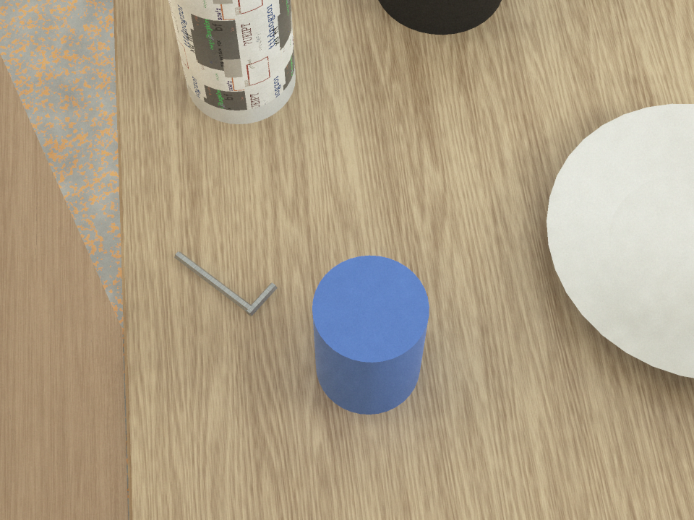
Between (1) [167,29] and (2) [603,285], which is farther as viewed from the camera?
(1) [167,29]

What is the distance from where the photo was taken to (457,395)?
2.035 feet

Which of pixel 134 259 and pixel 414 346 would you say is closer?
pixel 414 346

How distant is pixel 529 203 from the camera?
0.673 metres

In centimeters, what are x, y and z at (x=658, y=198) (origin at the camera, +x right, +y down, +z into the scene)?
(18.0, -3.5, 66.9)

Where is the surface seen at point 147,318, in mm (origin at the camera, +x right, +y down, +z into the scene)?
(-110, 33, 640)

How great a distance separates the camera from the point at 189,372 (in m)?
0.626

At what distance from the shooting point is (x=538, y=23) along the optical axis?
73.0cm

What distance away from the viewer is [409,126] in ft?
2.283

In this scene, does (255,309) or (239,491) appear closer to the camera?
(239,491)

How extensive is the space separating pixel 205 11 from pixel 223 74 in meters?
0.055

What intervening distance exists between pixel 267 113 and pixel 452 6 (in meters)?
0.130

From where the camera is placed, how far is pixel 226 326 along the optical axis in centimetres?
63.8

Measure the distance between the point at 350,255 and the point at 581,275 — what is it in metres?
0.129

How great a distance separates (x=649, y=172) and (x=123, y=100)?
0.317 metres

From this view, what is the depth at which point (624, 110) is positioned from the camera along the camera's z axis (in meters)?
0.701

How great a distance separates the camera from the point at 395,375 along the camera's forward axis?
22.50 inches
